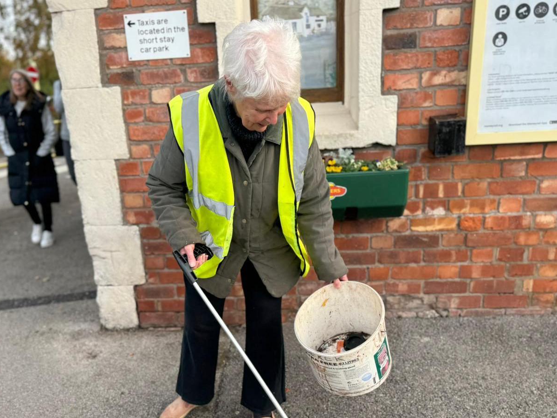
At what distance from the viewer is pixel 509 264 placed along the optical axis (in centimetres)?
326

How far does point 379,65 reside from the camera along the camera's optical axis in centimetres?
285

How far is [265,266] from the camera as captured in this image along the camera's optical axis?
2141 mm

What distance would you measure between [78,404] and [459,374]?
6.94 ft

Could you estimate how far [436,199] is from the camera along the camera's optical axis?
10.3ft

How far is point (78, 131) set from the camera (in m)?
2.93

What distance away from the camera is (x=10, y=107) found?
4.74m

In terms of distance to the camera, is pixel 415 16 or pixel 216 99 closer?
pixel 216 99

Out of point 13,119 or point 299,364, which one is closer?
point 299,364

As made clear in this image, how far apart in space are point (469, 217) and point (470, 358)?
0.86m

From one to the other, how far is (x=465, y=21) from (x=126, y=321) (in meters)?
2.84

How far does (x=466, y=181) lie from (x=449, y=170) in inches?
5.1

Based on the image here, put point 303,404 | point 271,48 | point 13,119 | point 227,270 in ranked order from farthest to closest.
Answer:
point 13,119 > point 303,404 > point 227,270 > point 271,48

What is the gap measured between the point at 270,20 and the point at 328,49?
147 cm

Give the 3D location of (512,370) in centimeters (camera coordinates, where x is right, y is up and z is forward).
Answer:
(129, -89, 278)

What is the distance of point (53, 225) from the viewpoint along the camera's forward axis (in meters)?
5.94

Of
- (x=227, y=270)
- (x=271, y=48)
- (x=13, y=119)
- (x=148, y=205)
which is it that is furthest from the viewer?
(x=13, y=119)

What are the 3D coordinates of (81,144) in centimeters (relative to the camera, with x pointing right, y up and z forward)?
(-122, 40, 295)

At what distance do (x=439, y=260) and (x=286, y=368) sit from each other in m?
1.23

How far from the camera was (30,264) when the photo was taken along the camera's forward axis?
467cm

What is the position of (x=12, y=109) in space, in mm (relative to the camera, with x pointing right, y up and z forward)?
(-2669, 1001, 4730)

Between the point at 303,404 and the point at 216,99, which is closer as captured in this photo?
the point at 216,99

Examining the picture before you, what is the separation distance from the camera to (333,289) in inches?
93.5
